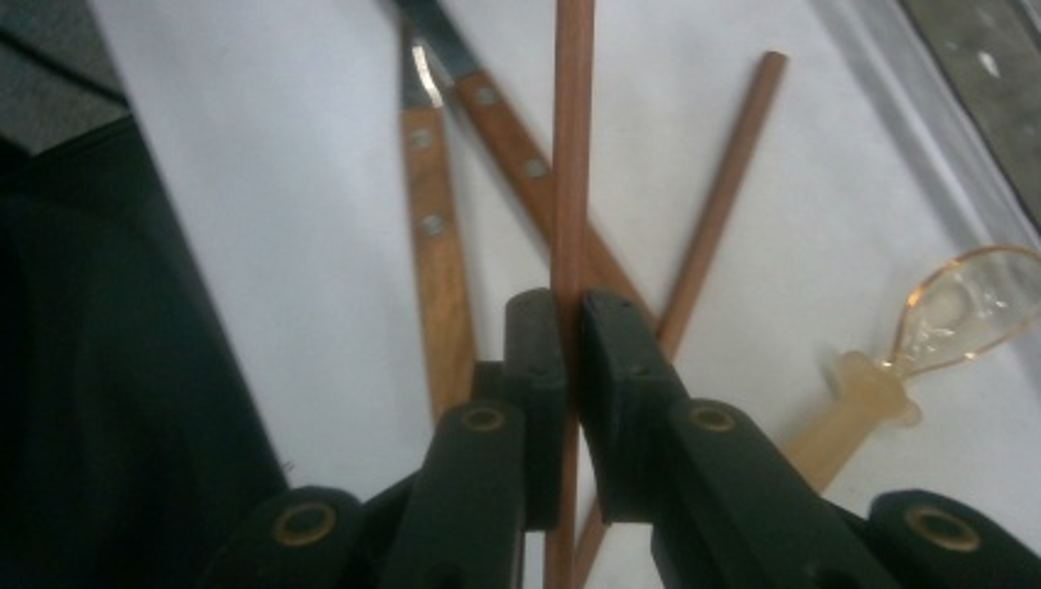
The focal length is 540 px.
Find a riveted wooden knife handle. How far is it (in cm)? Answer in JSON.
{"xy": [430, 207], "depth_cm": 16.1}
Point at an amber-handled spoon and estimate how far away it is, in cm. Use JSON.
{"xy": [973, 305], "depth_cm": 16.4}
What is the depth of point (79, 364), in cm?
20.5
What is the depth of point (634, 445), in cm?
6.8
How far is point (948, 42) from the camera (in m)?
0.162
